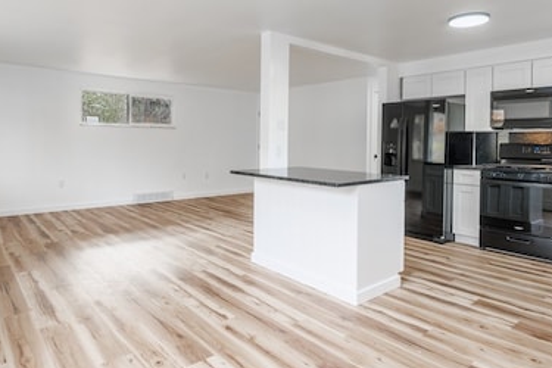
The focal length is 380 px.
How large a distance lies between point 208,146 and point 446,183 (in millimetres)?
4984

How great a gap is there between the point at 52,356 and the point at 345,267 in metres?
1.96

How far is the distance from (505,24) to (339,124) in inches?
153

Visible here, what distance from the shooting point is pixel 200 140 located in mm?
7984

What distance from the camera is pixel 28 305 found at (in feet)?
8.95

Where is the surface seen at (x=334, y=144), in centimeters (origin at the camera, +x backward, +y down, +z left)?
(-751, -81, -113)

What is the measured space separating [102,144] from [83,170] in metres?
0.54

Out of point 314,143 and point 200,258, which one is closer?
point 200,258

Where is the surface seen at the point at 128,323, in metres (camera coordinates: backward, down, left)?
(-2.54, 0.90, 0.97)

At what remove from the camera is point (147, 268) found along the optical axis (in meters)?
3.56

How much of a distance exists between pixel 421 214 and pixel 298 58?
265cm

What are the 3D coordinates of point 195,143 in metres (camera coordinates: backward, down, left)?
(-7.89, -0.89, 1.73)

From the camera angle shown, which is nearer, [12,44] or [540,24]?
[540,24]

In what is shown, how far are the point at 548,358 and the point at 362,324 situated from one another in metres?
0.99

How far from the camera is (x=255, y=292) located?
10.1 ft

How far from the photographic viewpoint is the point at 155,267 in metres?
3.61

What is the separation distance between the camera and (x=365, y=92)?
6.91 metres

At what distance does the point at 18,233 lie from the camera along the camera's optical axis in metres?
4.72

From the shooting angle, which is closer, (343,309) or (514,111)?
(343,309)

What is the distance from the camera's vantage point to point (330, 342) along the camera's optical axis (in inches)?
93.6

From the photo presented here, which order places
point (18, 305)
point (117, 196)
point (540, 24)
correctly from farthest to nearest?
point (117, 196) > point (540, 24) > point (18, 305)

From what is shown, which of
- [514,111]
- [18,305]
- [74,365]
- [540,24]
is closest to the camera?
[74,365]

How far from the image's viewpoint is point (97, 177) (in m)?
6.62
